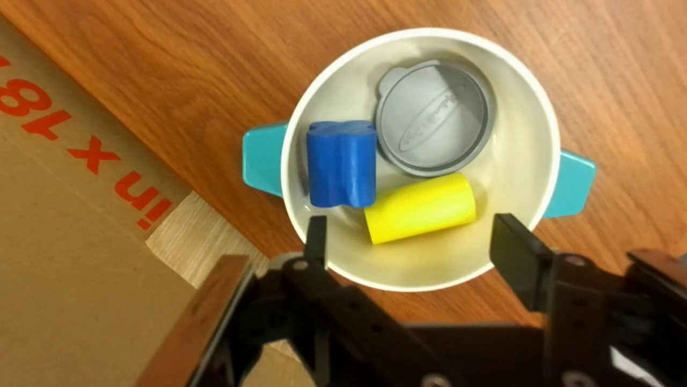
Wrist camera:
Find the distance between the blue lobed block near (341, 164) and the camera. (Unit: cm) Reply in plain English.
Answer: Looks like 20.2 centimeters.
Which is the more distant of pixel (565, 367) and pixel (247, 68)? Reply in plain English.
Answer: Pixel (247, 68) lies farther out.
So how far away from us is pixel (402, 58) in this picture? (Unit: cm) Reply in plain English.
Answer: Its depth is about 20.9 centimeters.
Estimate the distance from the camera to pixel (539, 167). (Unit: cm) Reply in plain English.
Answer: 18.8 centimeters from the camera.
From where this photo was taken, how far away is pixel (335, 55)? (Unit: cm) Reply in plain English.
Answer: It's about 22.1 centimeters away.
i need the depth for pixel (212, 41)
(Unit: cm) Reply in plain English.
Answer: The camera is 21.9 centimeters from pixel (212, 41).
Estimate how far from the lens pixel (110, 164) is. (Unit: cm) Reply in plain English.
Answer: I'd estimate 24.9 centimeters.
